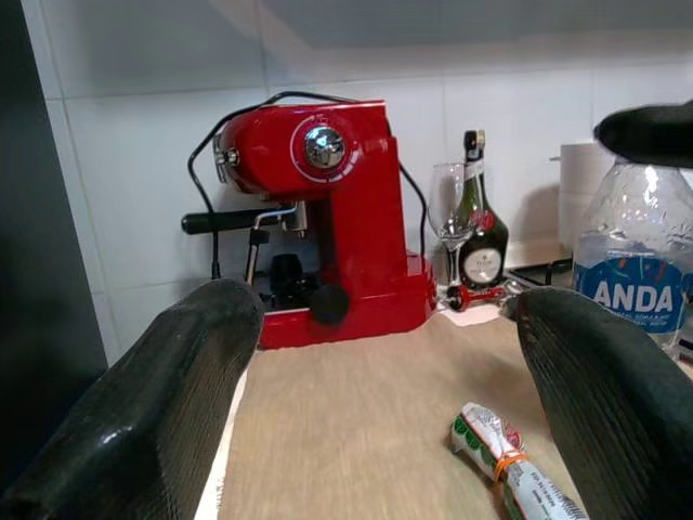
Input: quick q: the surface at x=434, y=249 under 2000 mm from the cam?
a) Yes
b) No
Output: a)
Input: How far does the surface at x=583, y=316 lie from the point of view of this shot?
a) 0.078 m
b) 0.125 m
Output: a)
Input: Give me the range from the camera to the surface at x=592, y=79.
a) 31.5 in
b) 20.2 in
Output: a)
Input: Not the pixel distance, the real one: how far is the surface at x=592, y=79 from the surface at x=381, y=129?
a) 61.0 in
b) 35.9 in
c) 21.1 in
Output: c)
